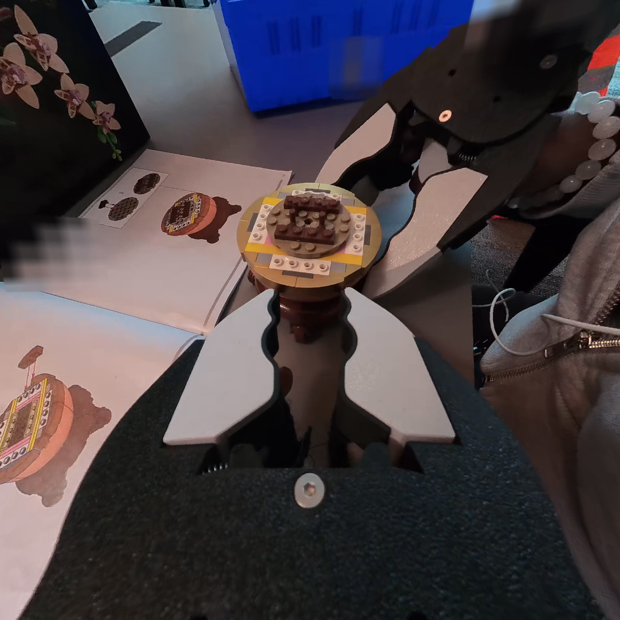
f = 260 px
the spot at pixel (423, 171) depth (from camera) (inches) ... 6.5
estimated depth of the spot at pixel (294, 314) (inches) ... 6.3
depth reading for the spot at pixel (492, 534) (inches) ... 1.7
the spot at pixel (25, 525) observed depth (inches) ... 5.3
